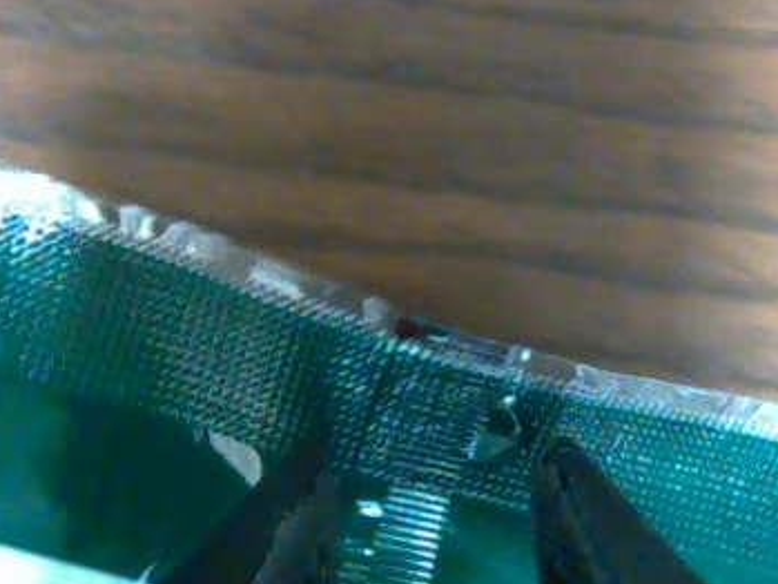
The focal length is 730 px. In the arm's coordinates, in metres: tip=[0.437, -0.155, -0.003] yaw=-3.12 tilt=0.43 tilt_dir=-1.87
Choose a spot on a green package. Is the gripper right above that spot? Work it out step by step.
Green package: pixel (143, 359)
Where the gripper would land: (420, 471)
Gap right in the image ≈ -0.036 m
Gap up in the image ≈ 0.016 m
Image right, in the arm's axes = (cos(yaw), sin(yaw)) = (cos(-3.12), sin(-3.12)) = (-1.000, -0.022)
Image up, in the arm's axes = (-sin(yaw), cos(yaw)) = (0.022, -1.000)
Move = gap right · image right + gap up · image up = -0.036 · (-1.000, -0.022) + 0.016 · (0.022, -1.000) = (0.036, -0.015) m
New position = tip + move = (0.437, -0.155) + (0.036, -0.015) = (0.473, -0.170) m
Distance to move = √(0.036² + (-0.015)²) = 0.039 m
Lined up (within 0.02 m)? 0.039 ≥ 0.02, so no
